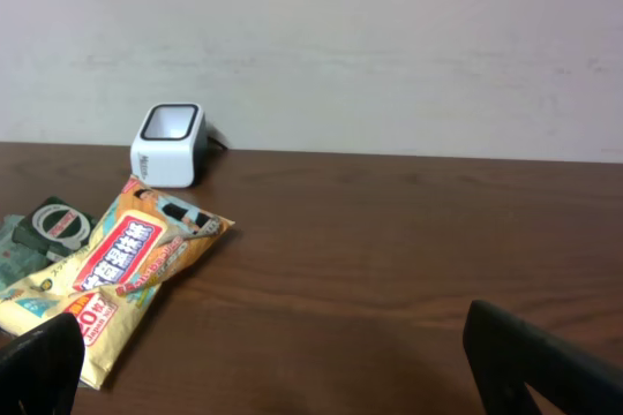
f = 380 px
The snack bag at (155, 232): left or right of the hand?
left
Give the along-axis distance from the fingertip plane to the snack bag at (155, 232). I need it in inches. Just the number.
9.0
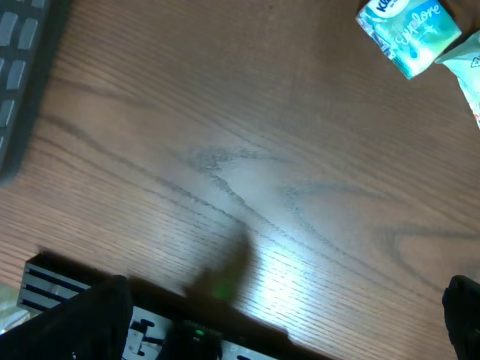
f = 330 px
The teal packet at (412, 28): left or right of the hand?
right
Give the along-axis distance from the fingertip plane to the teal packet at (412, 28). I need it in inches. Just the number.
8.9
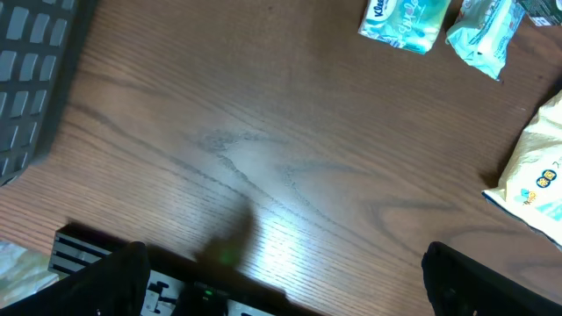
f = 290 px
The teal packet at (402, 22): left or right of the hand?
right
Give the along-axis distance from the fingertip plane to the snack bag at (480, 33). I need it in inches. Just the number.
8.3
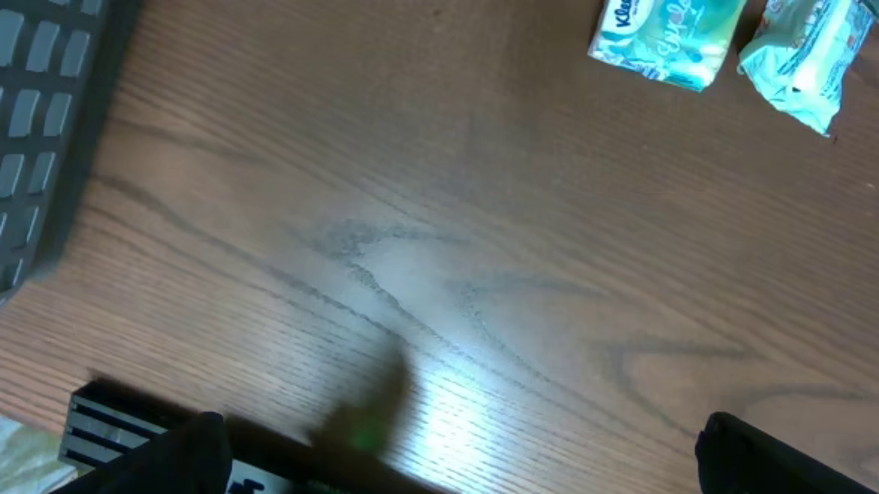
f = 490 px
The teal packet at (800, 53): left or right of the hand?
right
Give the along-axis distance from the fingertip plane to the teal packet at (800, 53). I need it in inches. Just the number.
8.3
